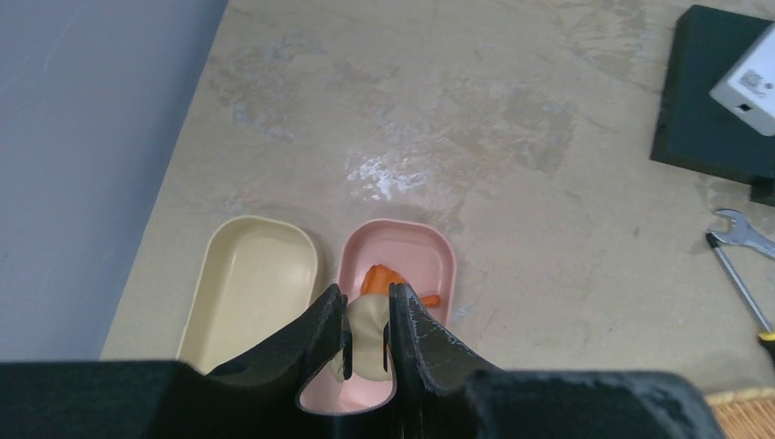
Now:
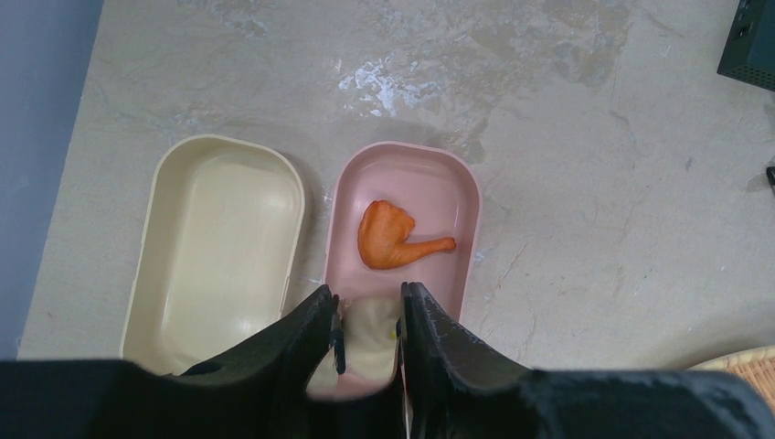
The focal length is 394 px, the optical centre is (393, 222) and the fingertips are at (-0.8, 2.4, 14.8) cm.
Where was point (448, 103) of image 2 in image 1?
[432, 189]
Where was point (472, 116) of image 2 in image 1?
[452, 198]
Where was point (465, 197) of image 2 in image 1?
[446, 261]
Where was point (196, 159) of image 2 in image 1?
[238, 234]
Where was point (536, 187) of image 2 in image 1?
[507, 254]
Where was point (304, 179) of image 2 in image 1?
[319, 249]
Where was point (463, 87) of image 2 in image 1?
[444, 176]
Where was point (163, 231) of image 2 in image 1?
[208, 291]
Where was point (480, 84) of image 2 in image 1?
[457, 173]
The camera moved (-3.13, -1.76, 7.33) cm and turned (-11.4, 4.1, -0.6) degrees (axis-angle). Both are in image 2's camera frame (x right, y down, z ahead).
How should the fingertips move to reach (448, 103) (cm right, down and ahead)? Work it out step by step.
In image 1: (432, 189)
Lens distortion: small
With the camera's turn undone = (432, 189) rotated by (11.4, -4.1, 0.6) degrees = (405, 108)
Disparity in x = 405 - 448 = -43 px
Pixels from centre = 405 - 393 = 12 px
Depth = (focal length * move right - pixels from centre * move ahead) / disparity = (394 * (-3.13) - 12 * 7.33) / (-43) = (-1233.22 - 87.96) / (-43) = -1321.18 / (-43) = 30.7 cm
Right of the camera = (x - centre x) * depth / focal length = (448 - 393) * 30.7 / 394 = 4.3 cm
Down from the camera = (y - centre y) * depth / focal length = (103 - 222) * 30.7 / 394 = -9.3 cm
From the fingertips = (right, down, depth) - fingertips = (4.3, -9.3, 30.7) - (-0.8, 2.4, 14.8) = (5.1, -11.7, 15.9) cm
Between the fingers? no
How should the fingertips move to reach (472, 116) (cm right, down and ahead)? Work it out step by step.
In image 1: (452, 198)
Lens distortion: small
With the camera's turn undone = (452, 198) rotated by (11.4, -4.1, 0.6) degrees = (425, 118)
Disparity in x = 425 - 472 = -47 px
Pixels from centre = 425 - 393 = 32 px
Depth = (focal length * move right - pixels from centre * move ahead) / disparity = (394 * (-3.13) - 32 * 7.33) / (-47) = (-1233.22 - 234.56) / (-47) = -1467.78 / (-47) = 31.2 cm
Right of the camera = (x - centre x) * depth / focal length = (472 - 393) * 31.2 / 394 = 6.3 cm
Down from the camera = (y - centre y) * depth / focal length = (116 - 222) * 31.2 / 394 = -8.4 cm
From the fingertips = (right, down, depth) - fingertips = (6.3, -8.4, 31.2) - (-0.8, 2.4, 14.8) = (7.1, -10.8, 16.4) cm
Between the fingers? no
